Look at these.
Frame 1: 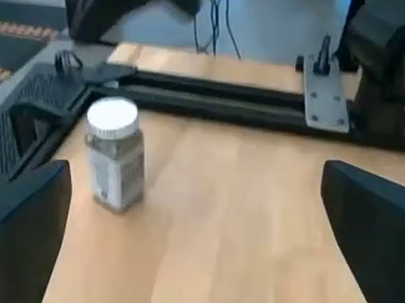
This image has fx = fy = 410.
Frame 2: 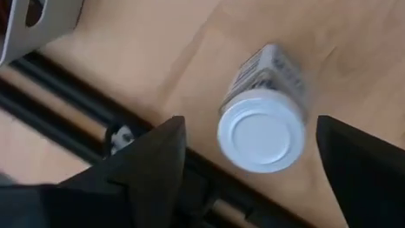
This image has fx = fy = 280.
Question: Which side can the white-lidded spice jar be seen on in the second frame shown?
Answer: right

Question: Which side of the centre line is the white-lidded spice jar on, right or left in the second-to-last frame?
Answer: left

